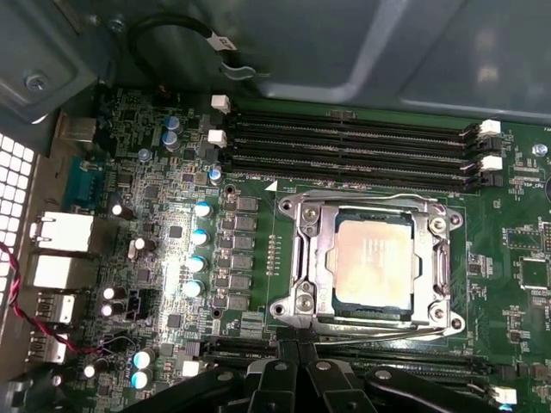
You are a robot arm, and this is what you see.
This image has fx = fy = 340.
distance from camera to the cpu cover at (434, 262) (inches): 7.0
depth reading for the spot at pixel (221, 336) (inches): 6.8
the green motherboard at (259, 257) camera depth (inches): 7.2
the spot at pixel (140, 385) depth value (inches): 6.4
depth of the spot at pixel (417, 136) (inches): 7.6
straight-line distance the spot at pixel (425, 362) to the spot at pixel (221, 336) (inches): 4.1
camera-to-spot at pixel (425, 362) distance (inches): 6.7
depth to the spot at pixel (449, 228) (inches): 7.4
